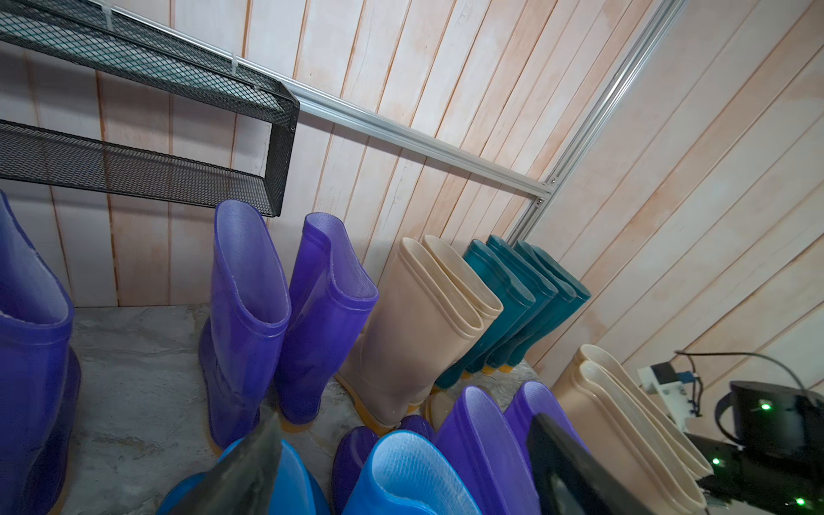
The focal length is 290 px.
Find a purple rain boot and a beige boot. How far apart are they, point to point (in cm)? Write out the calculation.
Purple rain boot: at (333, 292), depth ~ 28.0 cm
Beige boot: at (425, 324), depth ~ 35.9 cm
Gap in the image plane ~ 10.5 cm
Depth gap = 35.9 - 28.0 = 7.9 cm
Total distance = sqrt(gap in the image plane**2 + depth gap**2) = sqrt(10.5**2 + 7.9**2) = 13.1 cm
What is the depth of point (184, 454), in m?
0.349
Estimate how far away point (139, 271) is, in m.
0.462
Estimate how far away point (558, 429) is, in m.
0.082
